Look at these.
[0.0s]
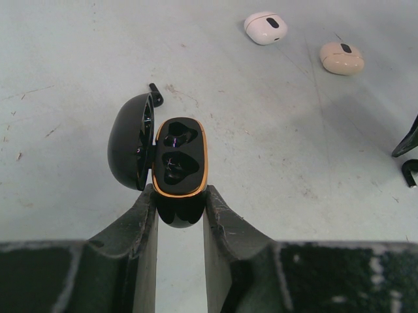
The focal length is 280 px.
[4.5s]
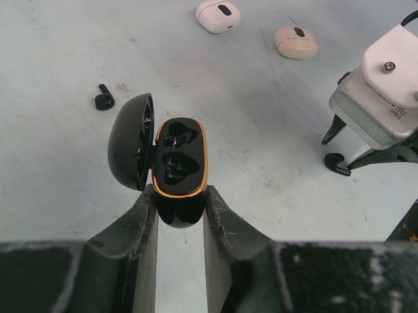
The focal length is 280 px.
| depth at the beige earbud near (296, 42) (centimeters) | 34 |
